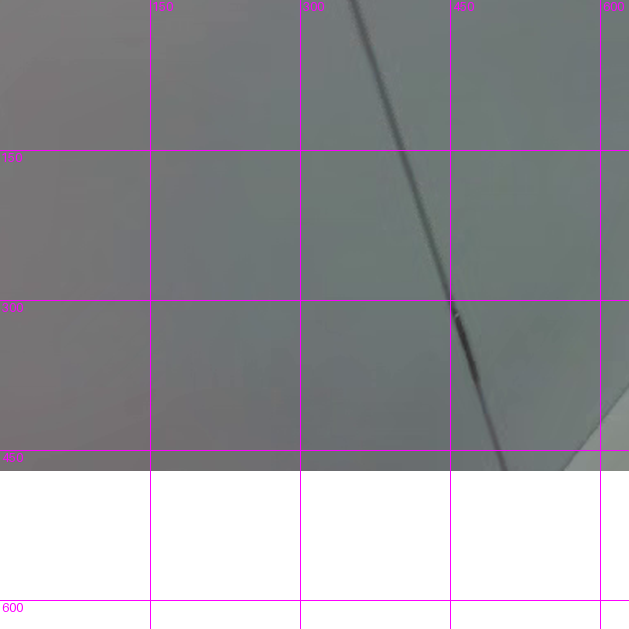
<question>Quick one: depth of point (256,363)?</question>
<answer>approximately 40 centimetres</answer>
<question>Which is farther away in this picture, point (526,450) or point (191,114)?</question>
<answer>point (526,450)</answer>
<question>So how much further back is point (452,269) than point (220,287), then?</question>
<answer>approximately 9 centimetres</answer>
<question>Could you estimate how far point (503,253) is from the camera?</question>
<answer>approximately 50 centimetres</answer>
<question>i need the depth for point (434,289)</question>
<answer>approximately 47 centimetres</answer>
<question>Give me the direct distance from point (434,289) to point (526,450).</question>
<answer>approximately 14 centimetres</answer>
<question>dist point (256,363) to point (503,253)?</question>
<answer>approximately 16 centimetres</answer>
